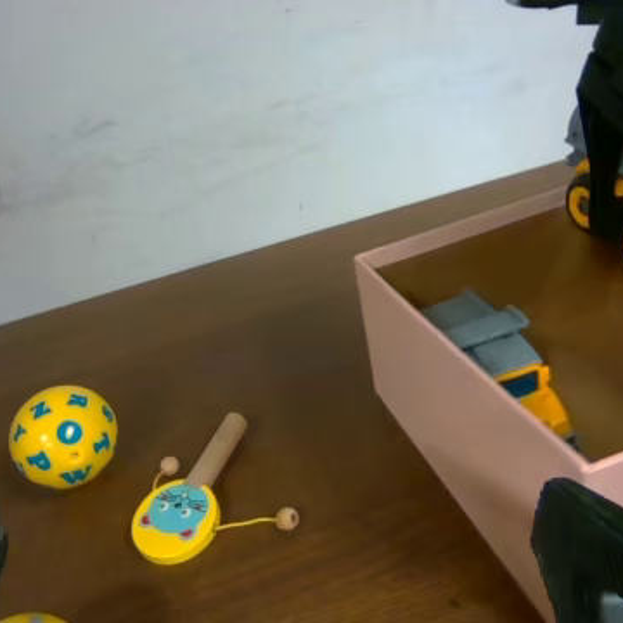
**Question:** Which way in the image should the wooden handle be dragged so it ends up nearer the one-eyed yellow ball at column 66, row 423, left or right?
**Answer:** left

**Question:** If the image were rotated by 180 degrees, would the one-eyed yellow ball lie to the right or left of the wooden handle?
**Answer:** right

